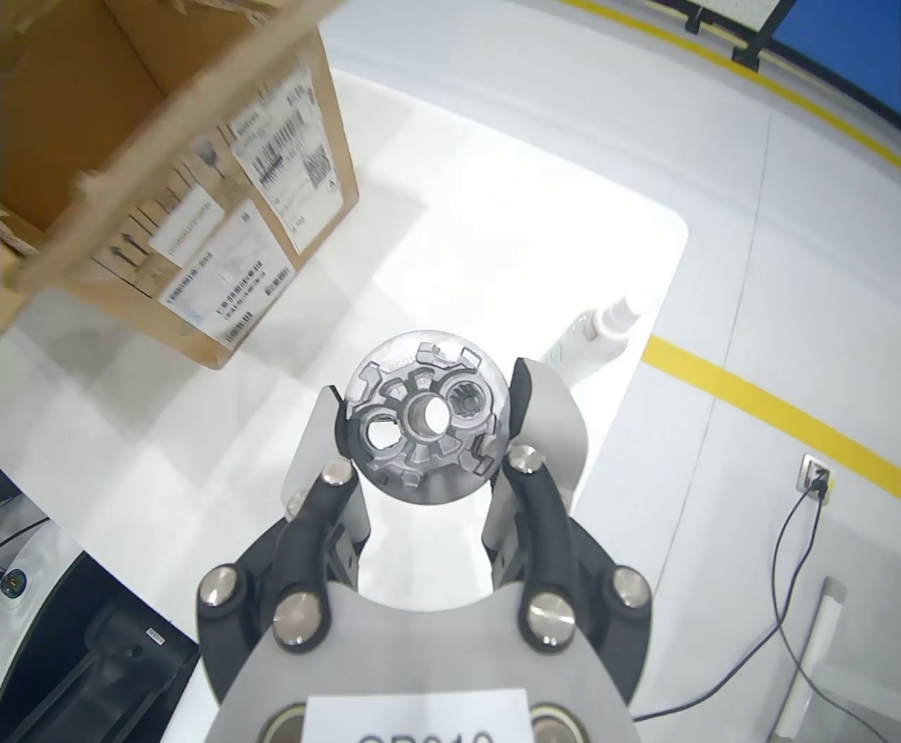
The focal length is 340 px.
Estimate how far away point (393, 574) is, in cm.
28.2
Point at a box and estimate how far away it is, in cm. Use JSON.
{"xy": [232, 210], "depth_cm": 24.4}
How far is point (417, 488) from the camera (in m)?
0.11
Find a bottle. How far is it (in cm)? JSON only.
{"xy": [586, 340], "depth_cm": 22.2}
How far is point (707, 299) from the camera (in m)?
1.09
